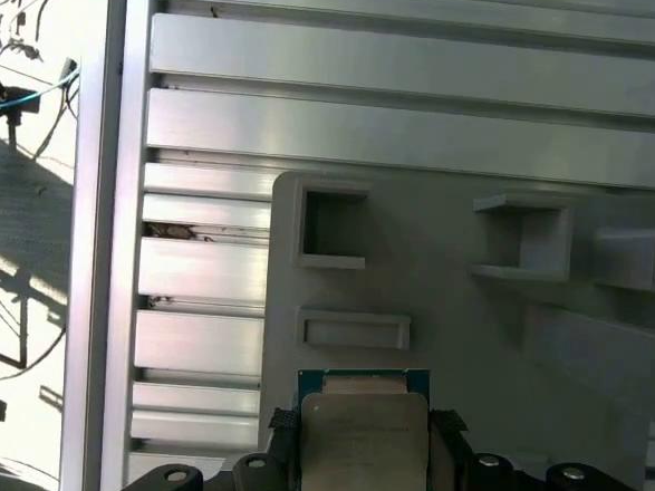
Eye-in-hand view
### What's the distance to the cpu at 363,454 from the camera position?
Roughly 5.4 inches

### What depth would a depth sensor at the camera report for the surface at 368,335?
Roughly 8.8 inches

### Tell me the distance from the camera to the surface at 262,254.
Roughly 9.4 inches

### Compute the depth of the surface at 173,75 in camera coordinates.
Roughly 9.4 inches

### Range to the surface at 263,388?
Roughly 9.2 inches

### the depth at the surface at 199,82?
Roughly 9.4 inches

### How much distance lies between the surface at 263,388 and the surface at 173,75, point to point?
Roughly 6.9 inches

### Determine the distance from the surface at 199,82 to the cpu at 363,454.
Roughly 7.9 inches

